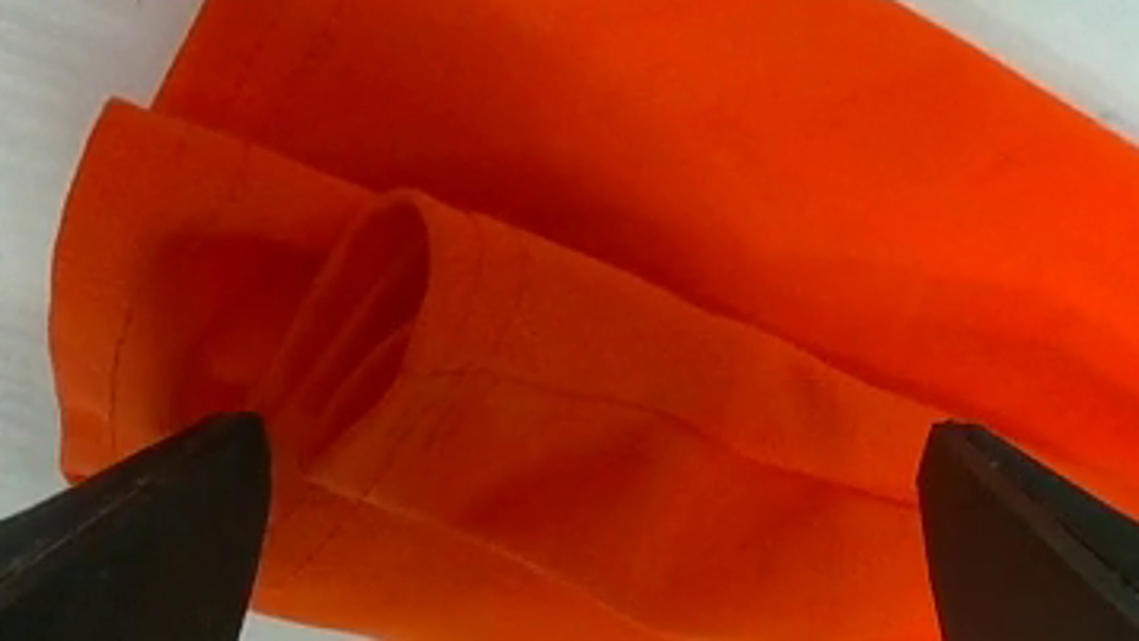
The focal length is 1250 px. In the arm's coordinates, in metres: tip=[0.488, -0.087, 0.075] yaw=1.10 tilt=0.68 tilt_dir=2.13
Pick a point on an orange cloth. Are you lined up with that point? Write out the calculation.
Orange cloth: at (601, 508)
Spot straight below the gripper: (562, 417)
Gap right in the picture ≈ 0.005 m
Gap up in the picture ≈ -0.013 m
Picture right, in the arm's axes = (cos(yaw), sin(yaw)) = (cos(1.10), sin(1.10)) = (0.454, 0.891)
Picture up, in the arm's axes = (-sin(yaw), cos(yaw)) = (-0.891, 0.454)
Move = gap right * picture right + gap up * picture up = 0.005 * (0.454, 0.891) + (-0.013) * (-0.891, 0.454) = (0.014, -0.001) m
Target = tip + move = (0.488, -0.087) + (0.014, -0.001) = (0.502, -0.088) m
Distance to move = sqrt(0.014^2 + (-0.001)^2) = 0.014 m
Lined up (within 0.02 m)? 0.014 < 0.02, so yes
